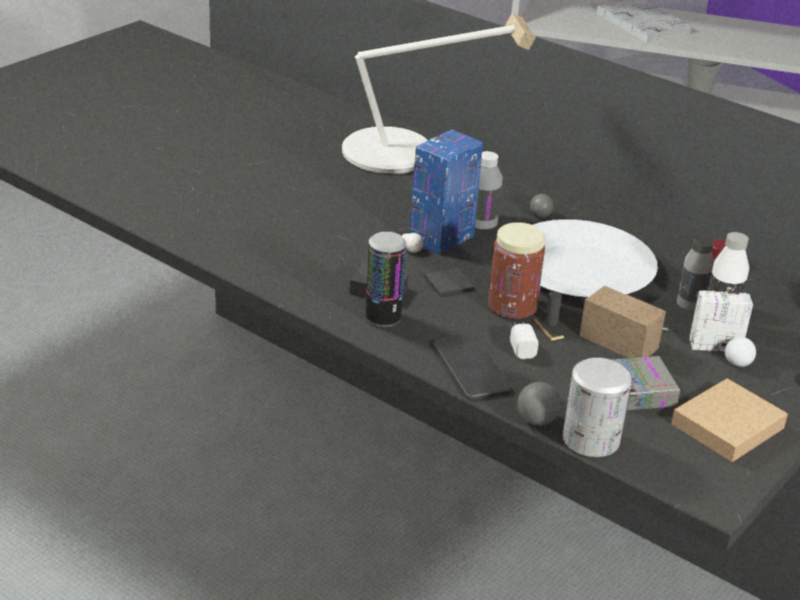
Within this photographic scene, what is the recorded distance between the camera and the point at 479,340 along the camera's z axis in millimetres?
1938

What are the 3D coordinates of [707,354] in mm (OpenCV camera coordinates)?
(445, 79, 1955)

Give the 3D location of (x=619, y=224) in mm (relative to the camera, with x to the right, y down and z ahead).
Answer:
(368, -127, 2266)

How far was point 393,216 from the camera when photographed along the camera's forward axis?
7.367 feet

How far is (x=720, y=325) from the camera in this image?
1.939 meters

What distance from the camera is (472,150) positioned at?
2099mm

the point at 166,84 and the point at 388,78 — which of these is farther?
the point at 388,78

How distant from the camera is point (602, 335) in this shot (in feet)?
6.390

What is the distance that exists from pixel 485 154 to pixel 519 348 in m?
0.416

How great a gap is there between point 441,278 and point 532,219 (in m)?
0.265

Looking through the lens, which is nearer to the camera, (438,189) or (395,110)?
(438,189)

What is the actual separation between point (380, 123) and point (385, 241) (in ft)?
1.762

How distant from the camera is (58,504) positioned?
2885 mm

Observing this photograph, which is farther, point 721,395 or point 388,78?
point 388,78

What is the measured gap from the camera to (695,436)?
178.3 centimetres

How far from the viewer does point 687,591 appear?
9.096 ft

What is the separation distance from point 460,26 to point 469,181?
0.634 metres
